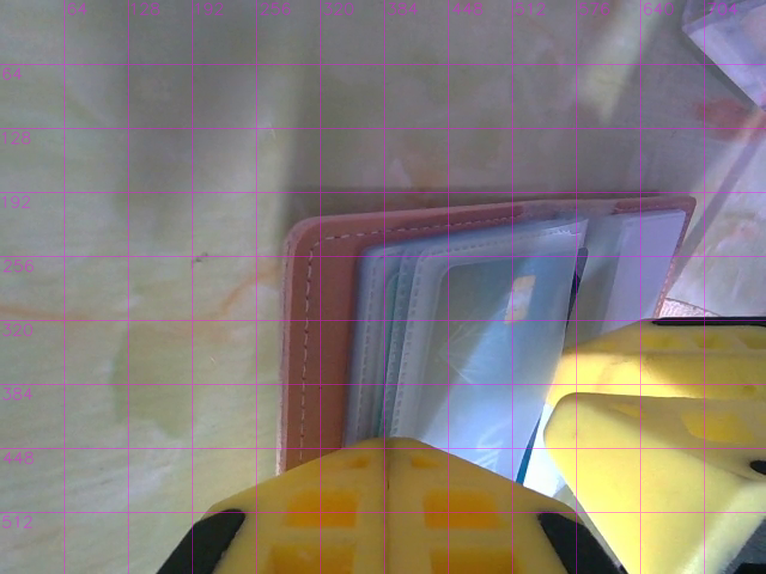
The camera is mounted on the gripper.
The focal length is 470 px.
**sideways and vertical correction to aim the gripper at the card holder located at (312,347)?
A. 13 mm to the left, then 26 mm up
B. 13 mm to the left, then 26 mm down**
A

